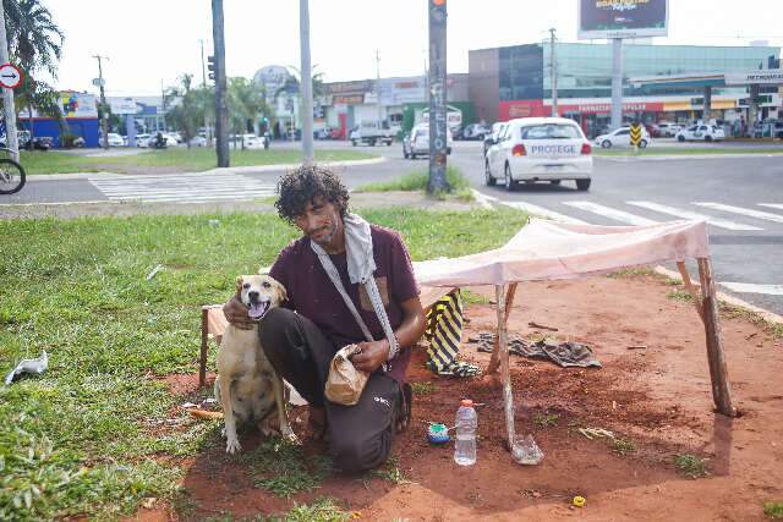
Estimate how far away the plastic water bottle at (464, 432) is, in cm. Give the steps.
Opposite edges: (466, 398), (464, 466)
Real span ~ 33.3 cm
Apparent span = sqrt((466 - 464)**2 + (466 - 398)**2) = 68 px
Focal length ~ 800 px
Distance from the camera = focal length * real span / apparent span = 800 * 33.3 / 68 = 391.8 cm
